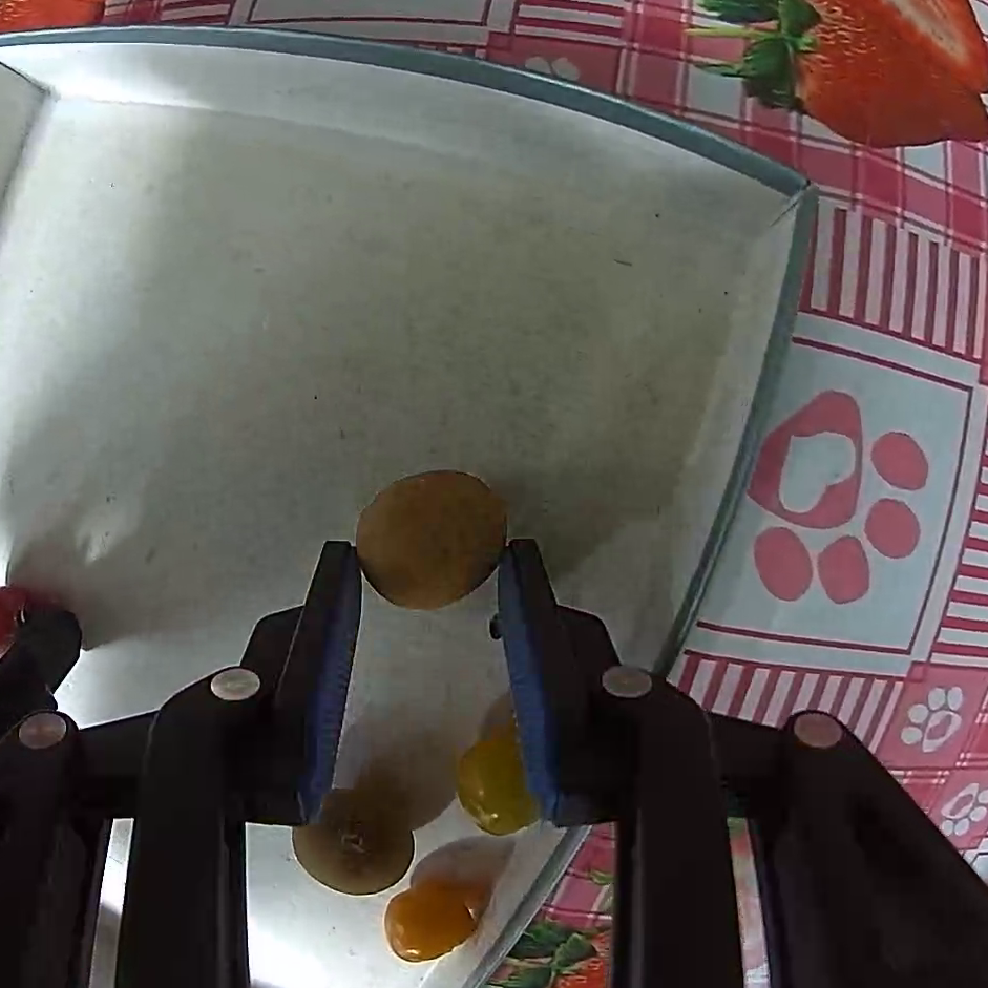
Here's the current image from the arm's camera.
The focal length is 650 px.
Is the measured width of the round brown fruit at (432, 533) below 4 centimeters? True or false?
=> true
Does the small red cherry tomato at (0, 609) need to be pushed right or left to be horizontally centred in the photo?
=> right
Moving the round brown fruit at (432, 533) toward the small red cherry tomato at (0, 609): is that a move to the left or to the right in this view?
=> left
